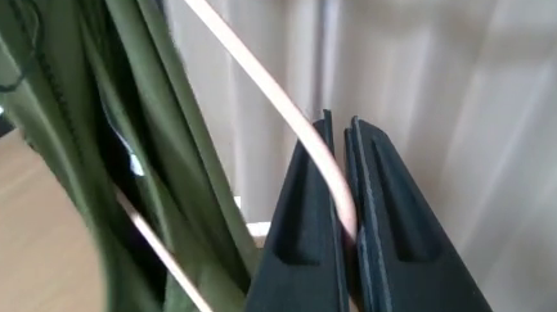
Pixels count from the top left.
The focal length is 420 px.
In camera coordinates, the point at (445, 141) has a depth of 68.7 centimetres.
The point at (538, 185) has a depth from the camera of 66.3 centimetres.
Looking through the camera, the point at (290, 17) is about 63.4 centimetres away.
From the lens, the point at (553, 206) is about 68.0 centimetres away.
